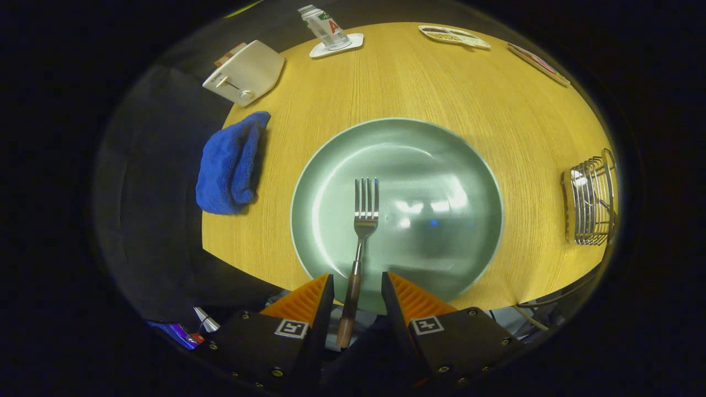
Input: Is the blue cloth at (x=229, y=165) nearer to the camera than the point at (x=383, y=183), or the other way round?
[A] the point at (x=383, y=183)
[B] the blue cloth at (x=229, y=165)
Output: A
Input: How much distance lies between the fork at (x=365, y=209) and the round metal plate at (x=436, y=165), point to point?
[A] 47 cm
[B] 15 cm
[C] 8 cm
[D] 26 cm
Output: C
Input: How far off is the point at (x=329, y=178) from the blue cloth at (x=229, y=165)?
[A] 6 cm
[B] 9 cm
[C] 15 cm
[D] 4 cm
Output: C
Input: Determine the distance from the point at (x=381, y=184) to the wooden table at (x=430, y=82).
[A] 36 cm
[B] 19 cm
Output: B
